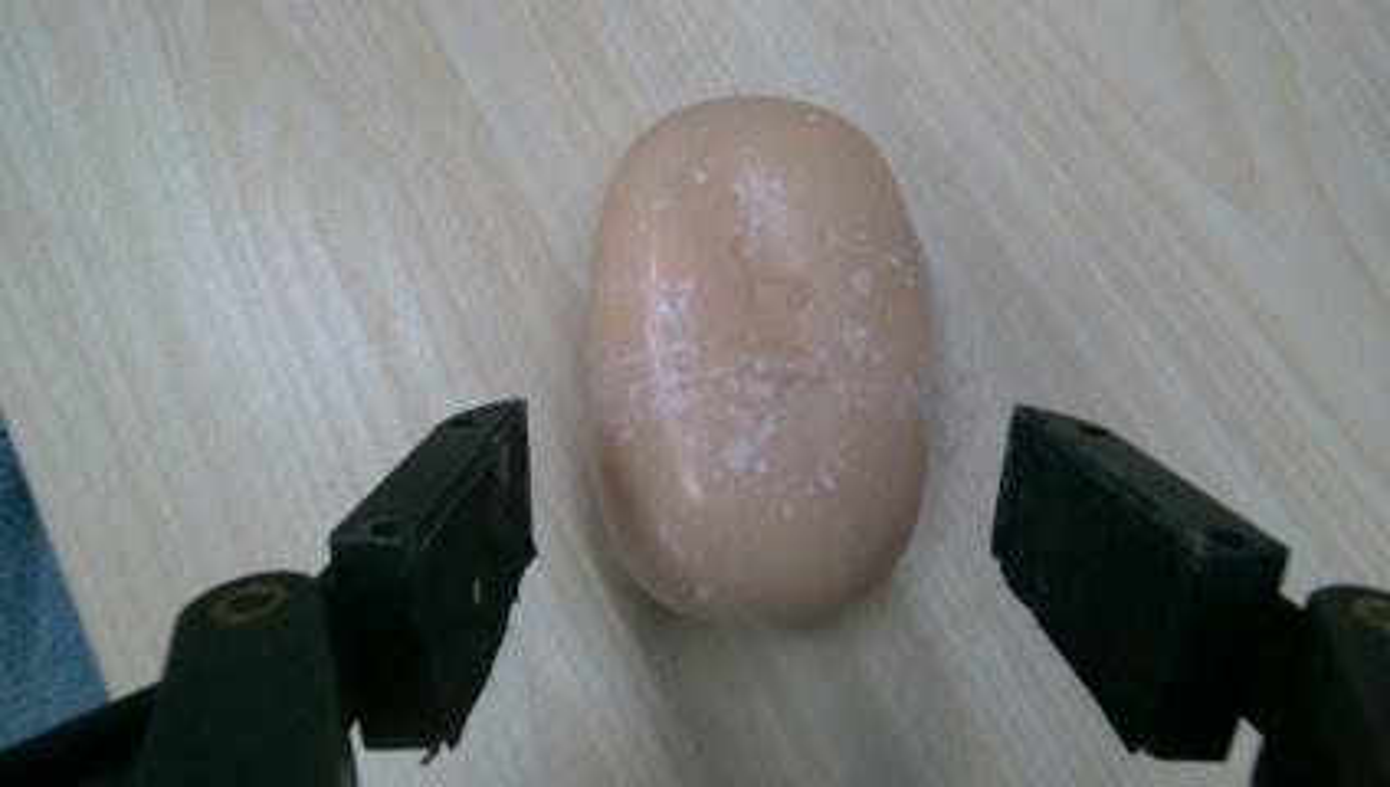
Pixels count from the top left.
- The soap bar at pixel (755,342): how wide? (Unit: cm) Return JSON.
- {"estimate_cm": 5.6}
